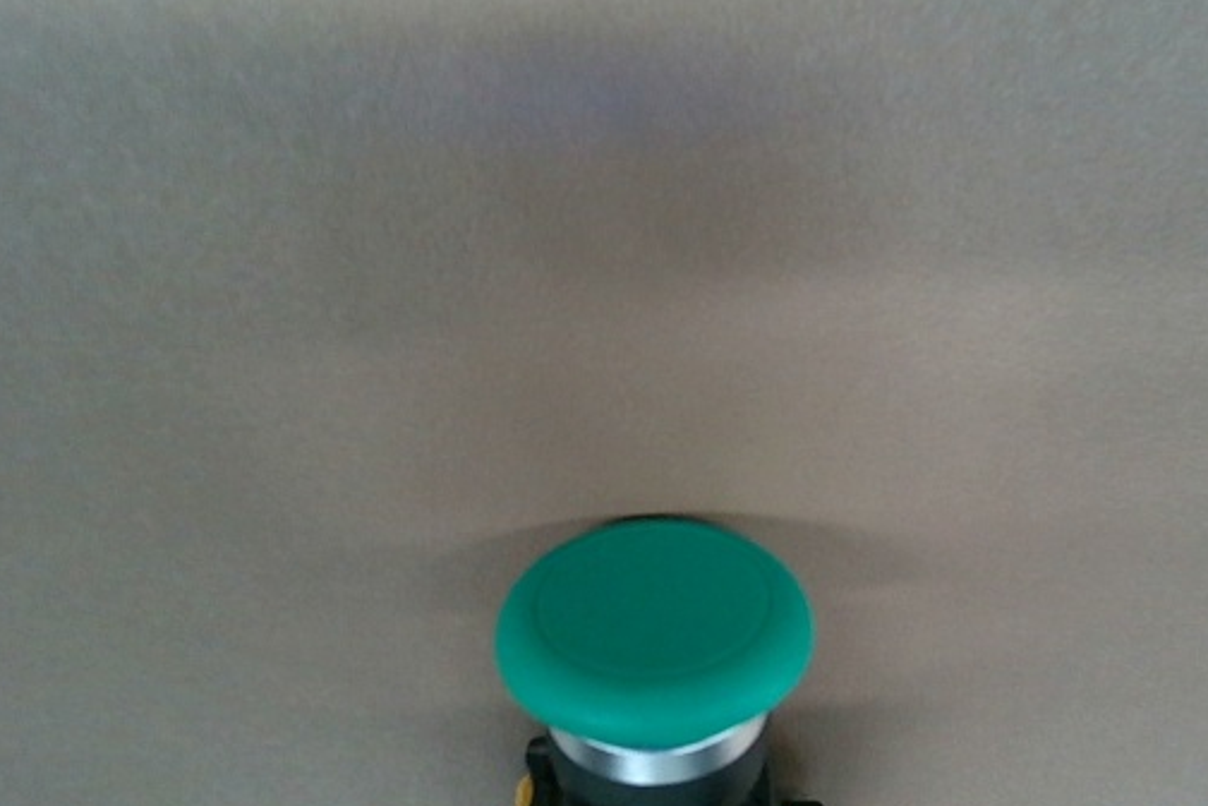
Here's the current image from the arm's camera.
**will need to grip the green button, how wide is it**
About 1.5 inches

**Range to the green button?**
About 4.4 inches

